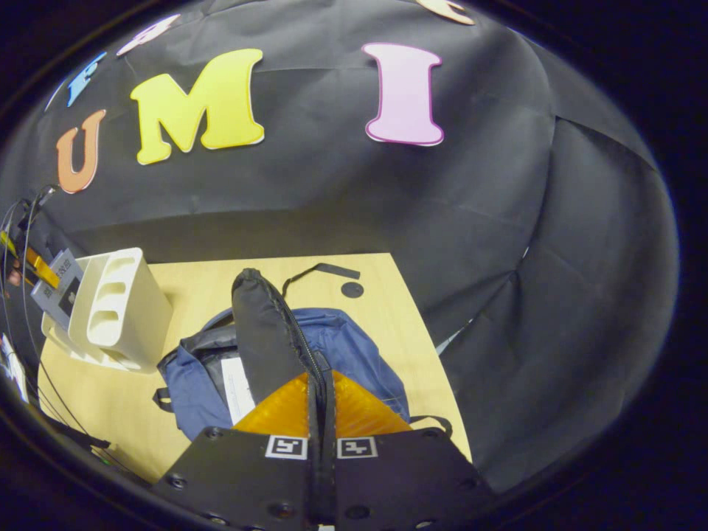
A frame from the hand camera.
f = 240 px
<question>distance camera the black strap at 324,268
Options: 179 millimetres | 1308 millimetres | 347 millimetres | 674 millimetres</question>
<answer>674 millimetres</answer>
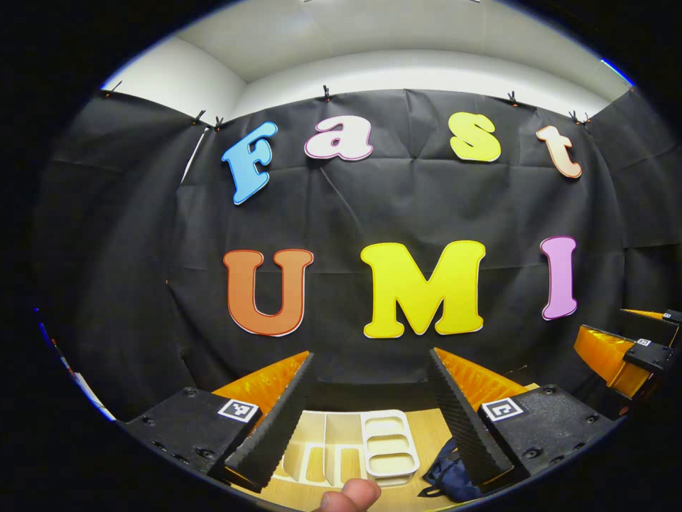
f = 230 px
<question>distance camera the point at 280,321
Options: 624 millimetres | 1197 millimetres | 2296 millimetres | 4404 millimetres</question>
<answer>624 millimetres</answer>
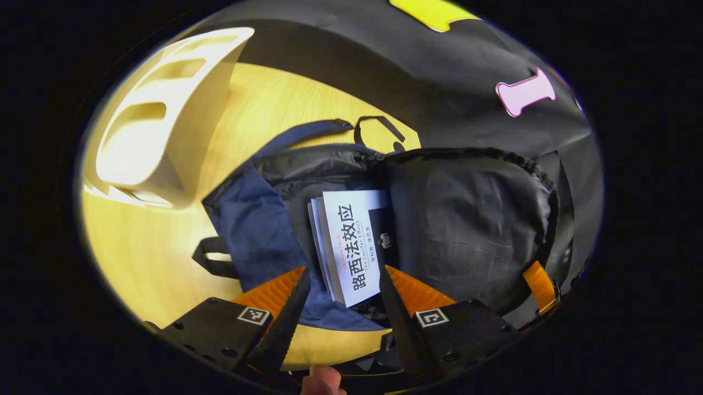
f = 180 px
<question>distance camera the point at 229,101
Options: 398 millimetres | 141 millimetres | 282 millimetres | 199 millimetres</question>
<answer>199 millimetres</answer>
